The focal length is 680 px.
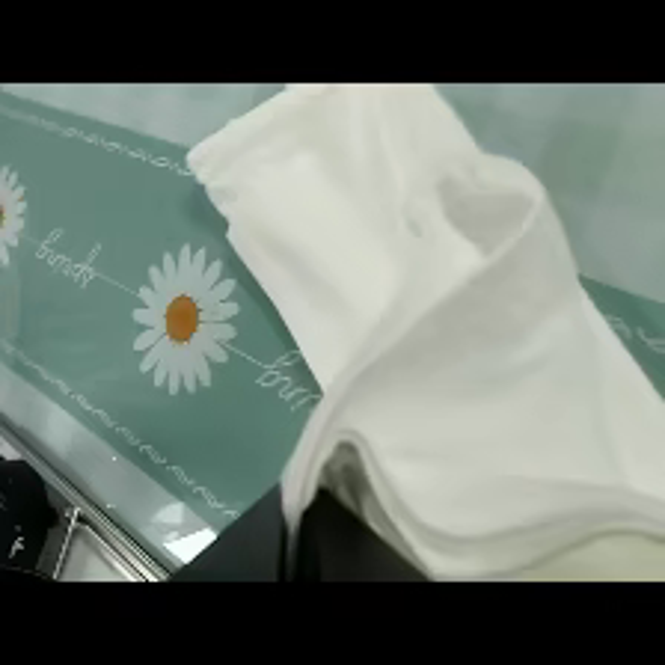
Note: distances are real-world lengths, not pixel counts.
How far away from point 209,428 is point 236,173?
0.196 meters

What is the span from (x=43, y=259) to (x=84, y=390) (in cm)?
15.6

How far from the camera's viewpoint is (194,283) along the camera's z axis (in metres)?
0.561

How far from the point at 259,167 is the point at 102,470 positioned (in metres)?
0.303

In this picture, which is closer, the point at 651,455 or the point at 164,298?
the point at 651,455

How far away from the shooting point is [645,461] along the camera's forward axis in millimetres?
345

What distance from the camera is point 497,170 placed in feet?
1.342

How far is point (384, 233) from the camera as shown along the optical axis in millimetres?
444

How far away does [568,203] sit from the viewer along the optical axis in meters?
0.390

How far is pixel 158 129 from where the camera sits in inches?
23.86

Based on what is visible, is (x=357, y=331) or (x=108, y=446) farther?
(x=108, y=446)

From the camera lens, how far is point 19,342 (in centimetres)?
71.0

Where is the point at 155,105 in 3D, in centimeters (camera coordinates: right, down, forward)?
(-11.9, -23.7, 61.1)

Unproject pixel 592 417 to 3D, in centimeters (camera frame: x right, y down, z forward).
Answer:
(16.1, 2.5, 36.1)

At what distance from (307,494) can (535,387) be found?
239 mm

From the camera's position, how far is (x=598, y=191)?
381 millimetres

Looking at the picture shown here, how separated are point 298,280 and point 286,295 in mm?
14

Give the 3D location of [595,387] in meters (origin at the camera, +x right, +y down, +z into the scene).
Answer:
(0.164, 0.010, 0.365)

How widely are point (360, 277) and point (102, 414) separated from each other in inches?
11.71

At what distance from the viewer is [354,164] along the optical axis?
464mm

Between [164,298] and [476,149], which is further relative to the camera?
[164,298]
